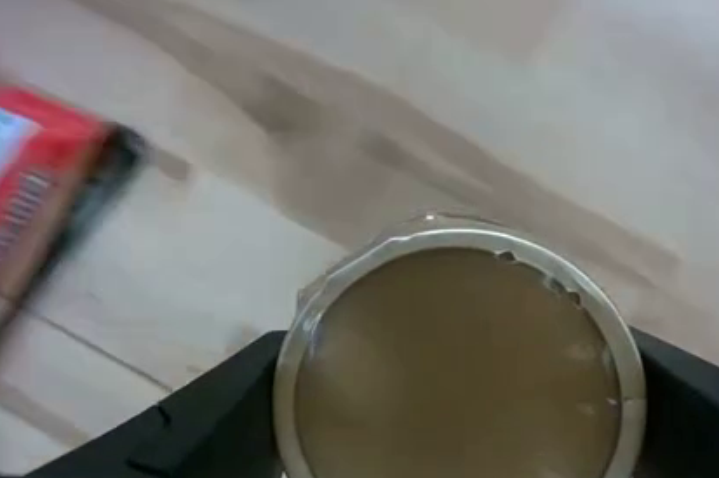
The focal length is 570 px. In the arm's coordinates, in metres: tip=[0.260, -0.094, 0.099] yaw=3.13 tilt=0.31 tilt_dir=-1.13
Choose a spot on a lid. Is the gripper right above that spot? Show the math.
Lid: pixel (462, 383)
Where the gripper would land: (461, 361)
Offset right in the image ≈ 0.001 m
Offset up in the image ≈ 0.002 m
Image right, in the arm's axes = (cos(yaw), sin(yaw)) = (cos(3.13), sin(3.13)) = (-1.000, 0.012)
Image up, in the arm's axes = (-sin(yaw), cos(yaw)) = (-0.012, -1.000)
Move = offset right × image right + offset up × image up = 0.001 × (-1.000, 0.012) + 0.002 × (-0.012, -1.000) = (-0.001, -0.002) m
Target = tip + move = (0.260, -0.094) + (-0.001, -0.002) = (0.259, -0.096) m
Length of the move = √((-0.001)² + (-0.002)²) = 0.002 m
Lined up (within 0.02 m)? 0.002 < 0.02, so yes
